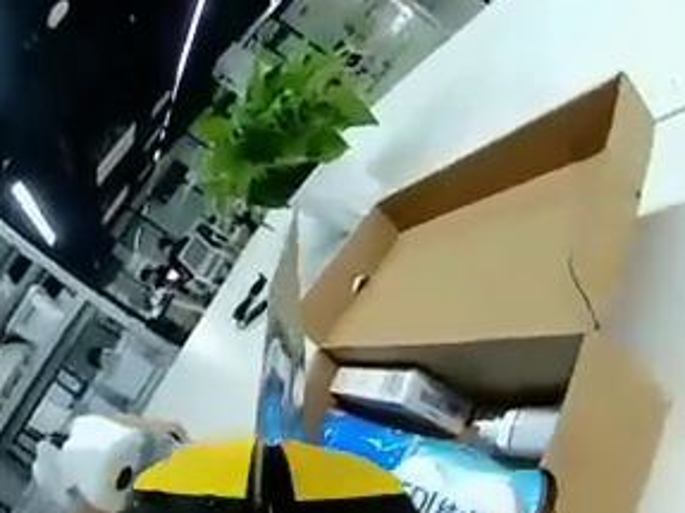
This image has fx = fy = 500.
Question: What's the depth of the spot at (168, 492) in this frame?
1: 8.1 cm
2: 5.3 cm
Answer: 1

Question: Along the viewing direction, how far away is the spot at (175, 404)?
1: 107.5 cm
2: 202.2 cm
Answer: 1

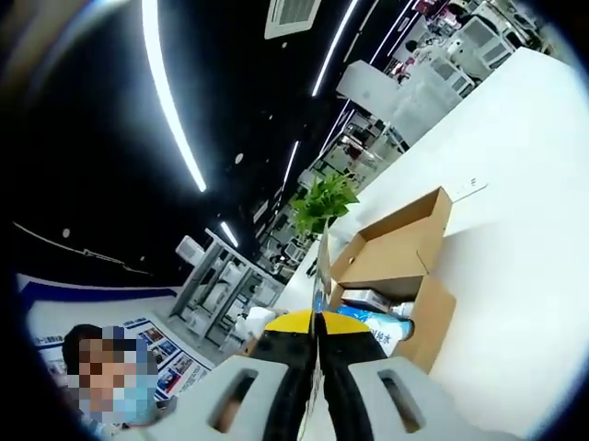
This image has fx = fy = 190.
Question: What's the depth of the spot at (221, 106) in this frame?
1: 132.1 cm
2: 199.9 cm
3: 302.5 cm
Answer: 2

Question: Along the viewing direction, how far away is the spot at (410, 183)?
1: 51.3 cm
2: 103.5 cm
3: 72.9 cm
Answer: 1

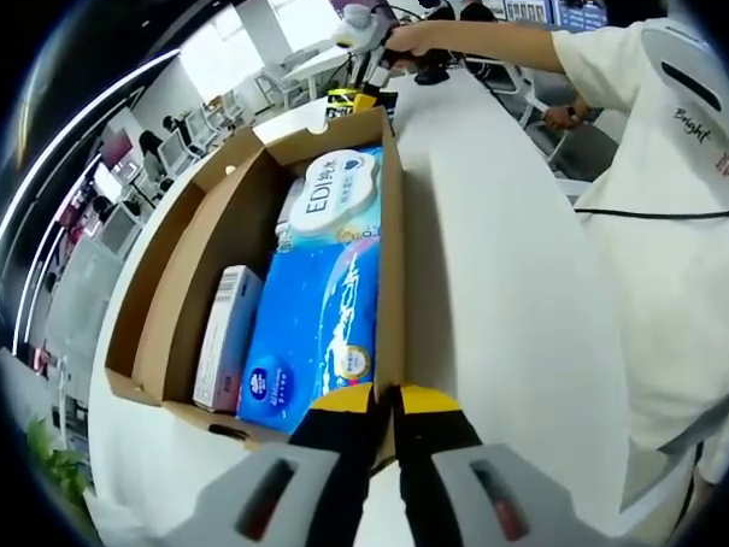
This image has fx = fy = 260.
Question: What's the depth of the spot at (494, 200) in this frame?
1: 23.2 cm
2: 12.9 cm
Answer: 1

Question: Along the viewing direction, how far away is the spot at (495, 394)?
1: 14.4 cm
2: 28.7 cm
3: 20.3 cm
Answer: 1

